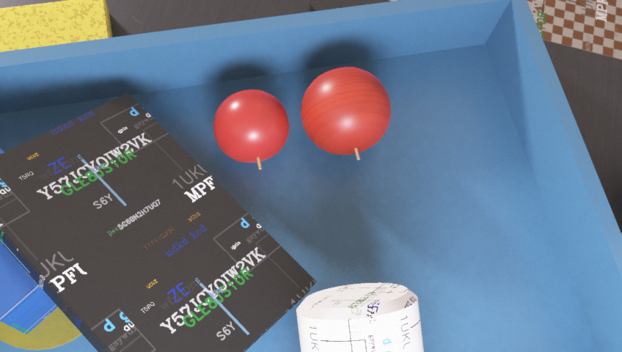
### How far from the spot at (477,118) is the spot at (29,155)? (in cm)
39.3 centimetres

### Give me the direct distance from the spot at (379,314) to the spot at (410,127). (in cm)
24.5 centimetres

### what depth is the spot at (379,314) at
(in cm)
41.6 centimetres

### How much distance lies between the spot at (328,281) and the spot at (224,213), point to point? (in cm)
10.8 centimetres

